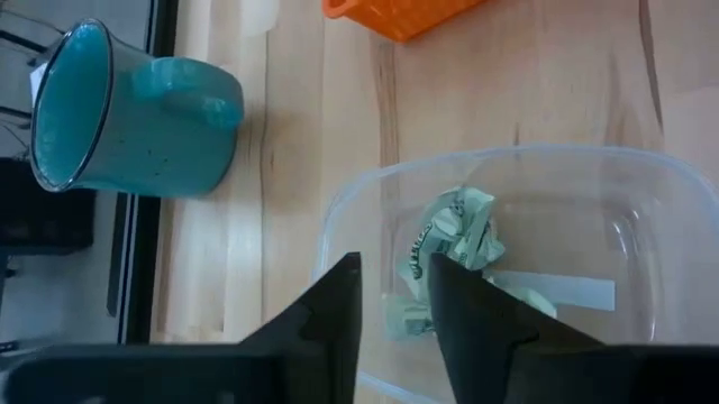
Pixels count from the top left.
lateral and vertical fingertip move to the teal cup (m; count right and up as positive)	(-0.145, 0.033)
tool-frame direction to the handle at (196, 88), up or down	up
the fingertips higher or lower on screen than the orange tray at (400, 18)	lower
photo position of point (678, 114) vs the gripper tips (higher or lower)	higher
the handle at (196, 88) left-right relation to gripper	left
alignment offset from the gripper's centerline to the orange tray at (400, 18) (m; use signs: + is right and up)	(0.009, 0.083)
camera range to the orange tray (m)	0.188
